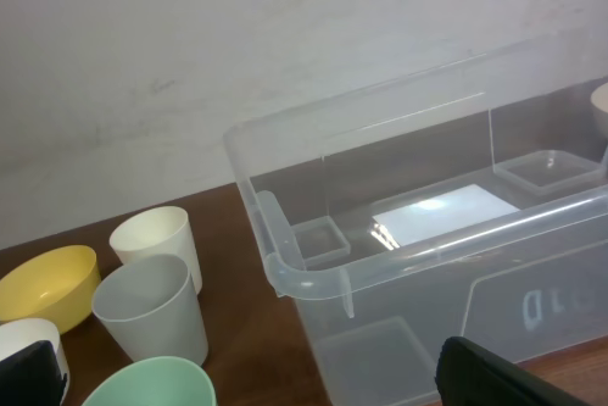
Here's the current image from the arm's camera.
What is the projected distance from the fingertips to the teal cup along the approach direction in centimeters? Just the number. 9.1
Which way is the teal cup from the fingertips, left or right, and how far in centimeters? left: 5.9
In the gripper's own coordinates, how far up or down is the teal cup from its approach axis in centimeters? down: 12.7
